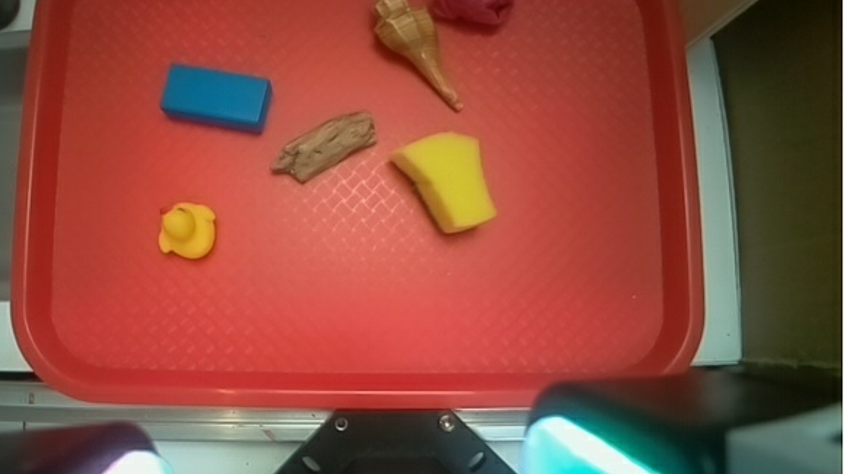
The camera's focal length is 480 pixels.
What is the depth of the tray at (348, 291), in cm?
28.6
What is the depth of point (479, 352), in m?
0.281
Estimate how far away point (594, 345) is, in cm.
28.3
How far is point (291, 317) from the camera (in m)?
0.280
